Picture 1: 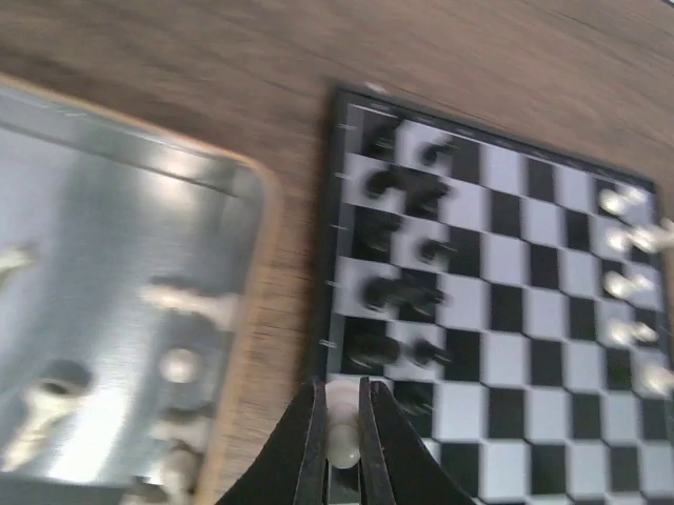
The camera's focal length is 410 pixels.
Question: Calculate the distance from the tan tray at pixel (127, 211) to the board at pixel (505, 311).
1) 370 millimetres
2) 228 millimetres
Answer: 2) 228 millimetres

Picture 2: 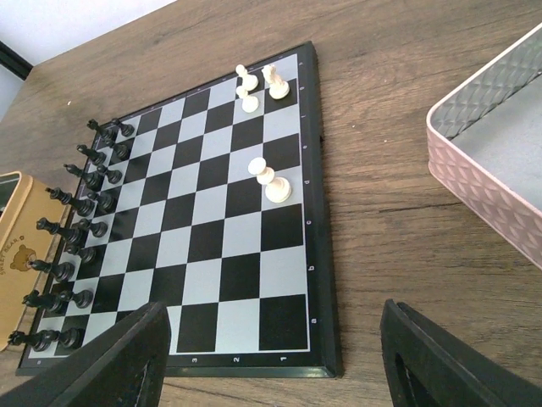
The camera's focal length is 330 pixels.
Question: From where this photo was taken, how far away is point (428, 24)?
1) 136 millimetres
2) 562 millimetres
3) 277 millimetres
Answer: 3) 277 millimetres

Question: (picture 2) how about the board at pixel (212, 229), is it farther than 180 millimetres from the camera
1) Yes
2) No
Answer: 1) Yes

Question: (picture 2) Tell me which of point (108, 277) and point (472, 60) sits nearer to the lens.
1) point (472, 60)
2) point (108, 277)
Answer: 1) point (472, 60)

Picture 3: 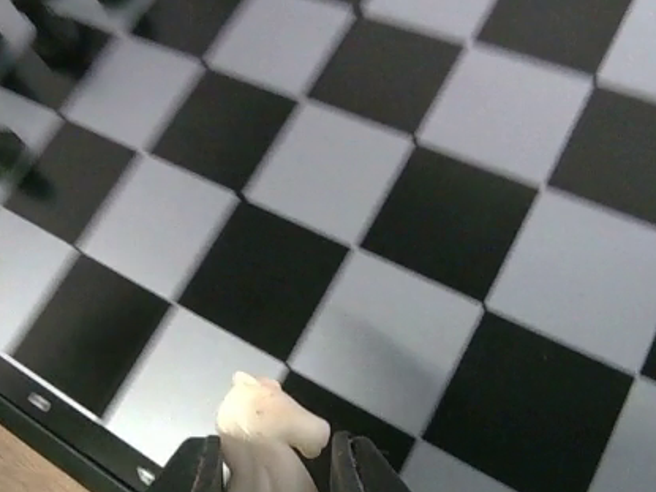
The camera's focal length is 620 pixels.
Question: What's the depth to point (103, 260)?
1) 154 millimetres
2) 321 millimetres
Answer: 1) 154 millimetres

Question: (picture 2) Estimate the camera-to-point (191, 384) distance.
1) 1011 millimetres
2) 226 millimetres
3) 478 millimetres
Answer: 2) 226 millimetres

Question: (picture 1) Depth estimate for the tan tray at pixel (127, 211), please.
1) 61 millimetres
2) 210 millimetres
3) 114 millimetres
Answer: 2) 210 millimetres

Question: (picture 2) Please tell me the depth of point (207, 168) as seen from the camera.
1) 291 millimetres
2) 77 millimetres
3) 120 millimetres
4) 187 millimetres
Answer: 1) 291 millimetres

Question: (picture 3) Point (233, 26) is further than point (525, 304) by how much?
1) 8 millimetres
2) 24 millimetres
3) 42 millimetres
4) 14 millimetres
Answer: 3) 42 millimetres

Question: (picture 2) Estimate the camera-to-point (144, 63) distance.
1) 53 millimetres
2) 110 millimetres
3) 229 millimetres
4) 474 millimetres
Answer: 4) 474 millimetres

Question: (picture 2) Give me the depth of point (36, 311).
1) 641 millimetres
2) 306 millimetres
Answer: 2) 306 millimetres

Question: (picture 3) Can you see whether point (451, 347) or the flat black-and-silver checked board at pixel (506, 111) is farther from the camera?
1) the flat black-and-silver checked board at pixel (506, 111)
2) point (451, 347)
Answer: 1) the flat black-and-silver checked board at pixel (506, 111)

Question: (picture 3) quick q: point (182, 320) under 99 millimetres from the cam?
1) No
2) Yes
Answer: 1) No

